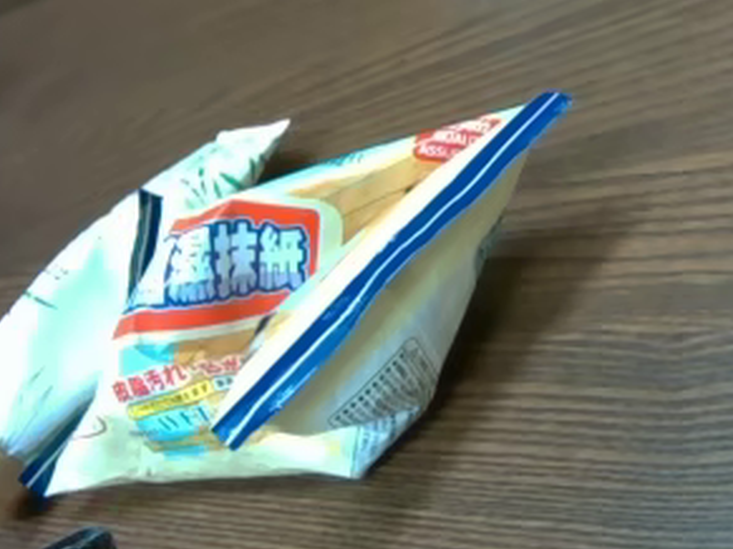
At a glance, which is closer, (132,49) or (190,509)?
(190,509)

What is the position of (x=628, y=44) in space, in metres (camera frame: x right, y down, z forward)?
(0.110, -0.097, 0.330)

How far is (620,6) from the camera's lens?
349mm

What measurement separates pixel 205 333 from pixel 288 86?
0.783 ft

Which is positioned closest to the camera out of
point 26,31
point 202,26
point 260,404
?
point 260,404

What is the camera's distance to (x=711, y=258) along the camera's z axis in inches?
9.66

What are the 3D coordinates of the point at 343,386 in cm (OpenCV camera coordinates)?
(-0.5, 3.2, 23.5)

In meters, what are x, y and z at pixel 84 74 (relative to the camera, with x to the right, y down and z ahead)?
(-0.213, -0.155, 0.681)

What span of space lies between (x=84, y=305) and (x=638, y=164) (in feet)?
0.77

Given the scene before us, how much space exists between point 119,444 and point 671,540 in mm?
180

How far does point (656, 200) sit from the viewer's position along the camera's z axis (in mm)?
272

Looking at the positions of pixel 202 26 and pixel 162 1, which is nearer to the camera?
pixel 202 26

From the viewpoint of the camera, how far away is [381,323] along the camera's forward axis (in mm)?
237

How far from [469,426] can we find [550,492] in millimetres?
40

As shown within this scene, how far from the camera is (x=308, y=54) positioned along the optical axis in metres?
0.49

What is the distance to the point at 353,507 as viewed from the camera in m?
0.27

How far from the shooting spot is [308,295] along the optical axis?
23.7 cm

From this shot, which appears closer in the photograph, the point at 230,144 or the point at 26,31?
the point at 230,144

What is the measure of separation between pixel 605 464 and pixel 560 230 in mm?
95

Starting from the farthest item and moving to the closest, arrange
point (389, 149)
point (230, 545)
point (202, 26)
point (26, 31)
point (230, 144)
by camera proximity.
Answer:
point (26, 31), point (202, 26), point (230, 144), point (230, 545), point (389, 149)

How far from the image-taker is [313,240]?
0.27 meters

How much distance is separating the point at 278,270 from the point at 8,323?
15.0 centimetres

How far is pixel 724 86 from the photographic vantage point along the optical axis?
28.5 cm
